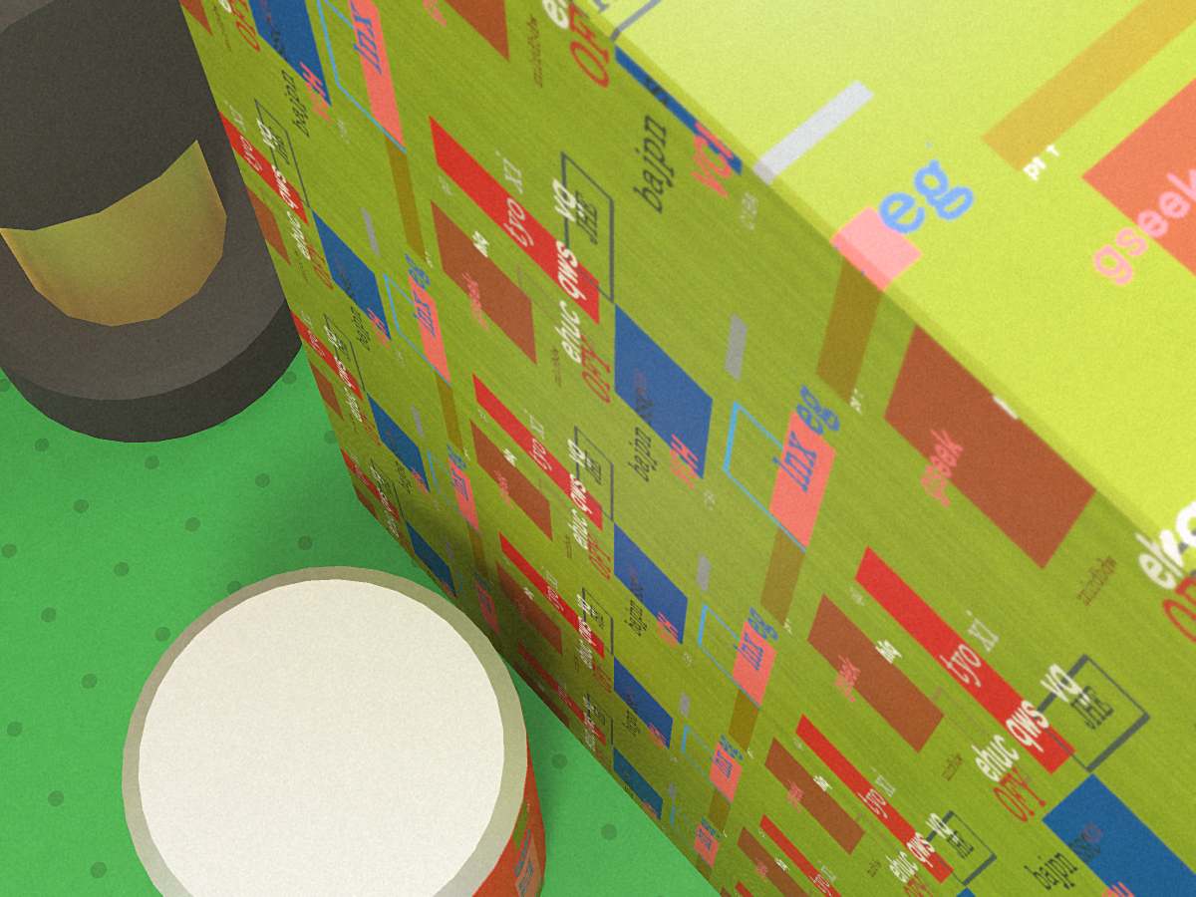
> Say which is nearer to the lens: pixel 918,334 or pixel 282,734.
pixel 918,334
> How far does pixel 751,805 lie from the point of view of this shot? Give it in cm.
33.4
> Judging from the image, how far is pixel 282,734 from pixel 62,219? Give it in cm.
11.9
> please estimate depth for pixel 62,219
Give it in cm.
37.7
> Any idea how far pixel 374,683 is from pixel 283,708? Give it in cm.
1.7
